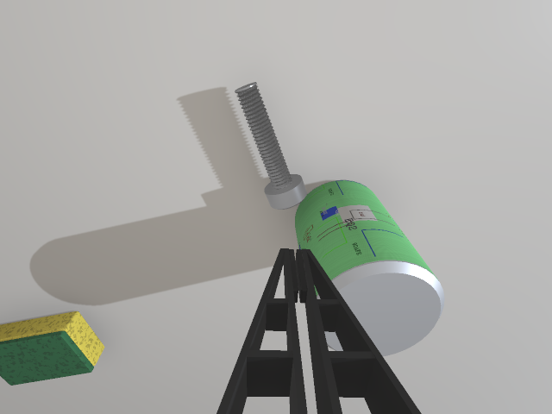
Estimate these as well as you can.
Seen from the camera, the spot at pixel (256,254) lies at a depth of 10.8in.
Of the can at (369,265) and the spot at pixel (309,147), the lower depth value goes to the can at (369,265).
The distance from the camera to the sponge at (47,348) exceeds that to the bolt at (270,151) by 3.0in.
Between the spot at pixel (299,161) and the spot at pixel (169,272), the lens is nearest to the spot at pixel (299,161).
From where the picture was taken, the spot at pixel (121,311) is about 12.0in away.
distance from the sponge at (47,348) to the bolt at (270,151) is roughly 11.2in
